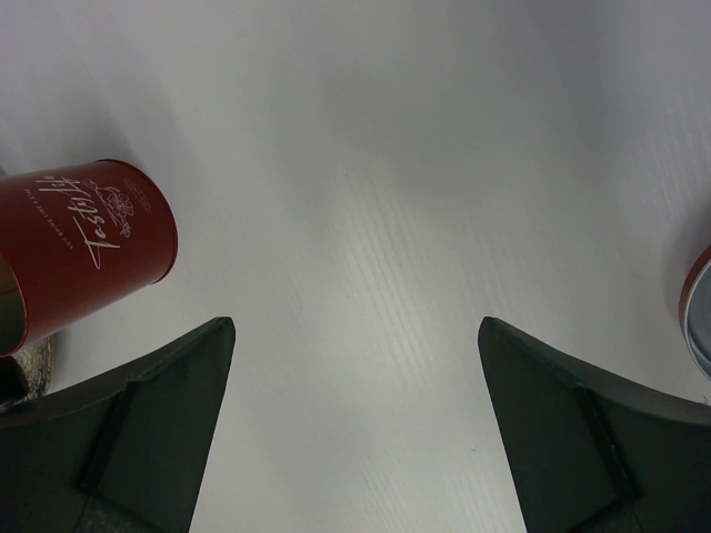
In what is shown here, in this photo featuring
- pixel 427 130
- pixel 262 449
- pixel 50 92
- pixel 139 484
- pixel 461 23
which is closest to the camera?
pixel 139 484

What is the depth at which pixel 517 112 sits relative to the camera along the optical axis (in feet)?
0.617

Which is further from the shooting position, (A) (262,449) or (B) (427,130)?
(A) (262,449)

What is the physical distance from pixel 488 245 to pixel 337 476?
19.8 cm

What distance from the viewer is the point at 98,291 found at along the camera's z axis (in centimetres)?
22.9

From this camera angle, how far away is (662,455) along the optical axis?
0.197 ft

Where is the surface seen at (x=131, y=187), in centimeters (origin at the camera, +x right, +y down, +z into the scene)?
(-13.4, -5.0, 25.4)

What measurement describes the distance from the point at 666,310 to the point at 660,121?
84mm

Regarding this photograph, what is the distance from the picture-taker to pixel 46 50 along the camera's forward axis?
0.258 meters

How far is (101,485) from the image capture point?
0.075 metres

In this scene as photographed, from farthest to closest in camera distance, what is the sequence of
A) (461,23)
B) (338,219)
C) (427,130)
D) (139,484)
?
1. (338,219)
2. (427,130)
3. (461,23)
4. (139,484)

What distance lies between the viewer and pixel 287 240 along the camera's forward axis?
249 millimetres

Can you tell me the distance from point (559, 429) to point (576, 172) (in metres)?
0.134

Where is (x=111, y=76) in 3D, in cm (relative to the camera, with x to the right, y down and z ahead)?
(-14.4, -11.3, 24.9)

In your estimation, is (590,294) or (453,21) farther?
(590,294)

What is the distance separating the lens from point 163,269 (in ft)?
0.918

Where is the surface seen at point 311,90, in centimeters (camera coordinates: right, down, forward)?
(-2.4, -8.9, 21.4)

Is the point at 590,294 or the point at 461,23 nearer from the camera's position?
the point at 461,23

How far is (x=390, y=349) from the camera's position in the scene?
252mm

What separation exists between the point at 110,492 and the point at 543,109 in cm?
19.6

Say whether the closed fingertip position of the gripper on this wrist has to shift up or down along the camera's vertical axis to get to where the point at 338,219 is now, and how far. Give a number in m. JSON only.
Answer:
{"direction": "up", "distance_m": 0.047}

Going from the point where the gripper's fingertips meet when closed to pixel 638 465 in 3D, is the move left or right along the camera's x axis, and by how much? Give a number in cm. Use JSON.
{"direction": "right", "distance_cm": 4.4}

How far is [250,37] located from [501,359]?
193mm

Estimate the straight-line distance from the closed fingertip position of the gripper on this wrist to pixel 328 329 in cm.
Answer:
11.5

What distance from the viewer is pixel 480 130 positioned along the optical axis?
195 millimetres

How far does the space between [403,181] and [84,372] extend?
1.037 ft

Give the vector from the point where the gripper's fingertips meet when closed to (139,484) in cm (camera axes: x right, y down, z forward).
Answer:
(-4.3, 2.4, -6.2)
